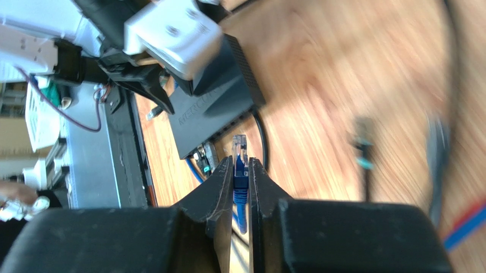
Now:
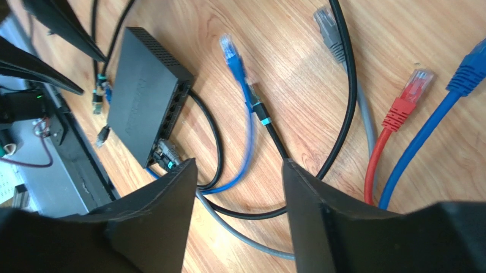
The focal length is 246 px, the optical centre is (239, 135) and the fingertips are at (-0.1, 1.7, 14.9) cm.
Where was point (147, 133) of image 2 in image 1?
[199, 133]
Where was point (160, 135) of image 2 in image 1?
[209, 139]
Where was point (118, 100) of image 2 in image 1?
[183, 91]
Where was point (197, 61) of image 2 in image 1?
[274, 83]
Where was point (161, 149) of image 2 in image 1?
[205, 151]
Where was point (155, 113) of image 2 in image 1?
[215, 120]
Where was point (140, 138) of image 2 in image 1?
[189, 133]
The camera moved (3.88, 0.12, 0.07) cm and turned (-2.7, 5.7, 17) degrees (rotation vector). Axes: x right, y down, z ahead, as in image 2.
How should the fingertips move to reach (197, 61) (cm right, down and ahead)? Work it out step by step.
Match in image 1: (274, 83)
Lens distortion: small
Corrected for the turn = (274, 83) rotated by (2.7, -5.7, -17) degrees = (231, 67)
Disparity in x = 231 − 197 = 34 px
Pixels from centre = 231 − 239 = -8 px
Depth = (focal length × move right − pixels from centre × move ahead) / disparity = (246 × 3.88 − (-8) × 0.07) / 34 = (954.48 − (-0.56)) / 34 = 955.04 / 34 = 28.1 cm
Right of the camera = (x − centre x) × depth / focal length = (197 − 239) × 28.1 / 246 = -4.8 cm
Down from the camera = (y − centre y) × depth / focal length = (61 − 135) × 28.1 / 246 = -8.5 cm
From the fingertips = (right, down, depth) − fingertips = (-4.8, -8.5, 28.1) − (-0.1, 1.7, 14.9) = (-4.7, -10.2, 13.2) cm
Would the fingertips close on that exact spot? no
